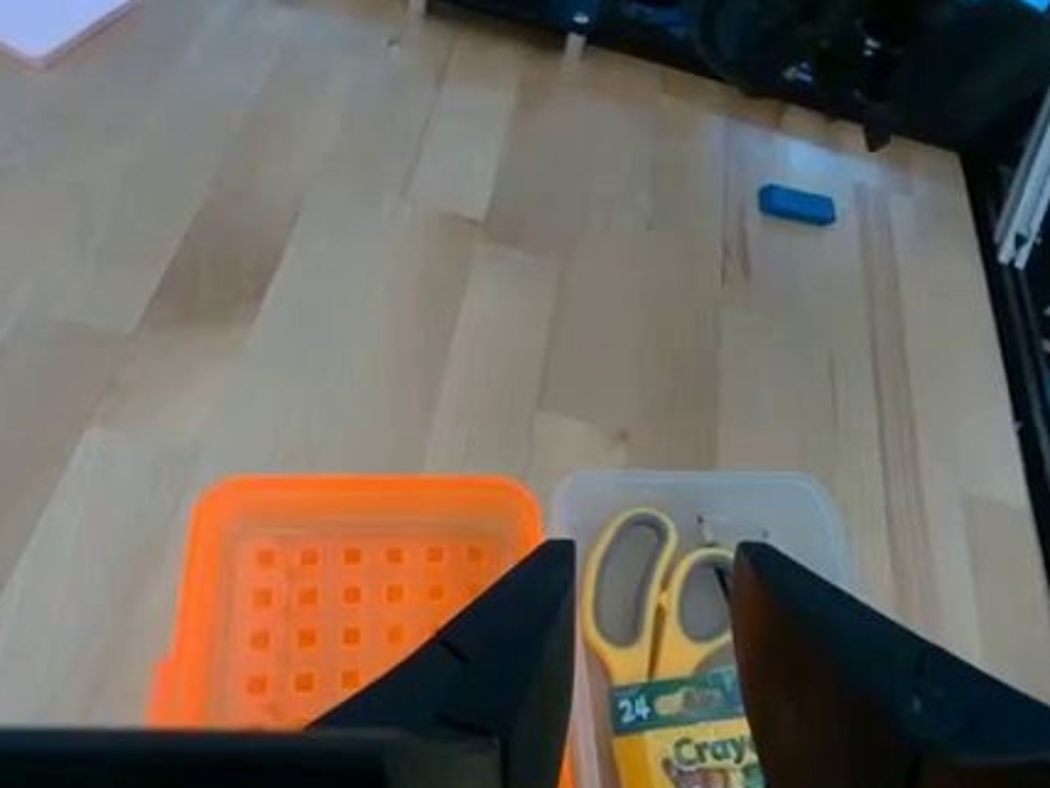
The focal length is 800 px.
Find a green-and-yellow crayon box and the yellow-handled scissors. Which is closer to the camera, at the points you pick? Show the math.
Green-and-yellow crayon box: pixel (693, 784), depth: about 27.9 cm
Yellow-handled scissors: pixel (661, 656), depth: about 32.8 cm
Compare the depths: 27.9 < 32.8
Closer: green-and-yellow crayon box
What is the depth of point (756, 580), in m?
0.09
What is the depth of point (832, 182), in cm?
53.7
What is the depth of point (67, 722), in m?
0.28
